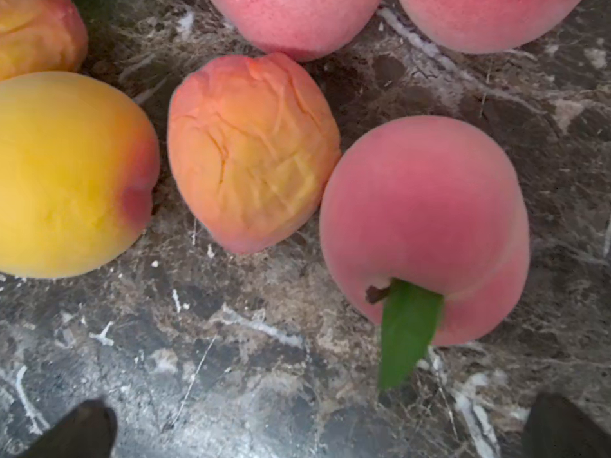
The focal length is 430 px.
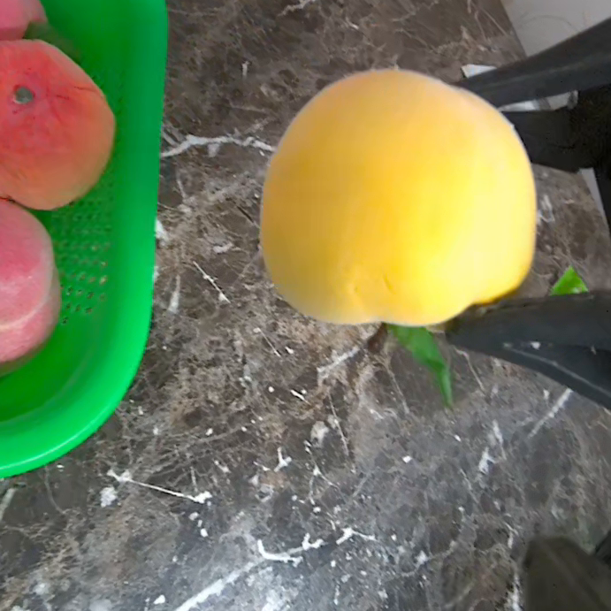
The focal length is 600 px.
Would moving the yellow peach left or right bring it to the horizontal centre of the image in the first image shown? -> right
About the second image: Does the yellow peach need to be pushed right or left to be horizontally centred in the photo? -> left
